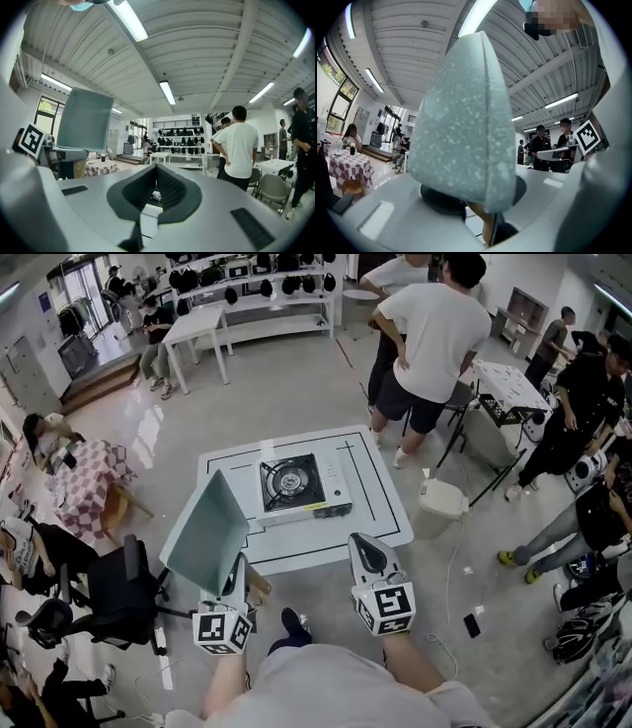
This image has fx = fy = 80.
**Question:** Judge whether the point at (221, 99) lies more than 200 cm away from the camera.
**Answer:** yep

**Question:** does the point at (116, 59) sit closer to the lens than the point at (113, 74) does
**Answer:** yep

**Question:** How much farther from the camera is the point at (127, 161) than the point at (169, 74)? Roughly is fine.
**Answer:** 212 cm

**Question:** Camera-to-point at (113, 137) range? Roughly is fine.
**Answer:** 473 cm

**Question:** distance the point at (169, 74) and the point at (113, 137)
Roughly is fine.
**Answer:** 478 cm

